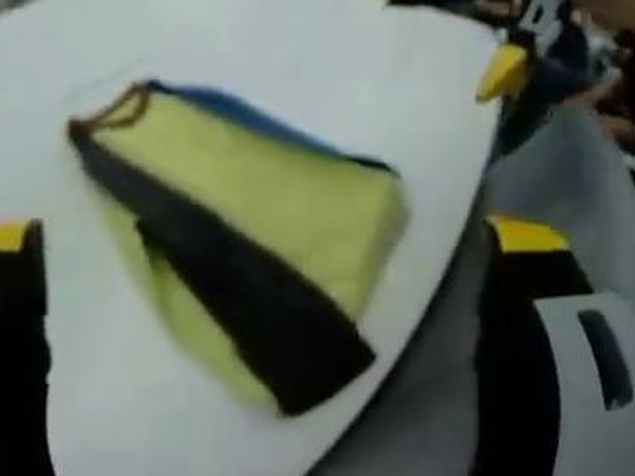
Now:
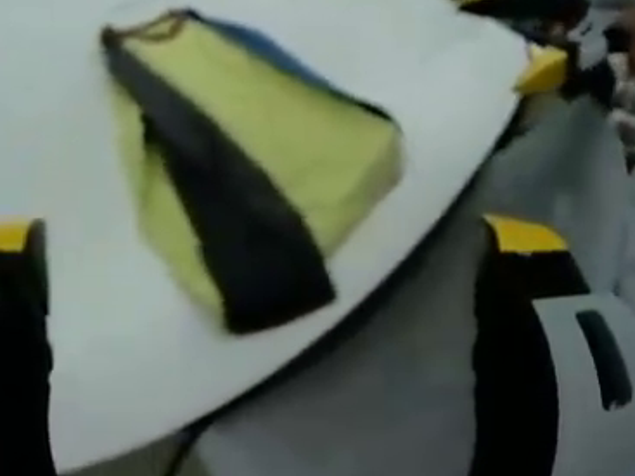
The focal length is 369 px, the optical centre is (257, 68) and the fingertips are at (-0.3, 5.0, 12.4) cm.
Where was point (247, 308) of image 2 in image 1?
[295, 393]
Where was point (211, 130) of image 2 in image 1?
[209, 220]
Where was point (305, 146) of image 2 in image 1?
[307, 215]
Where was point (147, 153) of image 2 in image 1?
[152, 259]
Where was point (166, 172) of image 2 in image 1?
[178, 277]
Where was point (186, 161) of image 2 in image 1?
[193, 262]
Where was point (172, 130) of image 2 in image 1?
[170, 232]
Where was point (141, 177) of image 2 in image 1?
[152, 285]
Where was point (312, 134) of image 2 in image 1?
[310, 200]
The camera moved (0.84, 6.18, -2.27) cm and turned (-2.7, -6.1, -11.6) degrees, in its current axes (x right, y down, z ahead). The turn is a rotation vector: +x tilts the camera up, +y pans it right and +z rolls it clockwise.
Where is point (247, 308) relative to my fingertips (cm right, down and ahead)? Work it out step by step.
Same point in image 1: (295, 393)
Lens distortion: too large to triangulate
Depth ≈ 22.0 cm
Right of the camera ≈ -0.7 cm
Down from the camera ≈ 16.9 cm
Offset = (right, down, depth) - fingertips = (-0.7, 16.9, 22.0) - (-0.3, 5.0, 12.4) = (-0.4, 11.9, 9.6) cm
Between the fingers? no
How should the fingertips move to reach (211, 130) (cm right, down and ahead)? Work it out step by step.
Same point in image 1: (209, 220)
Lens distortion: too large to triangulate
Depth ≈ 37.1 cm
Right of the camera = (x - centre x) * depth / focal length = (211 - 257) * 37.1 / 369 = -4.6 cm
Down from the camera = (y - centre y) * depth / focal length = (130 - 68) * 37.1 / 369 = 6.2 cm
Offset = (right, down, depth) - fingertips = (-4.6, 6.2, 37.1) - (-0.3, 5.0, 12.4) = (-4.3, 1.2, 24.7) cm
Between the fingers? no
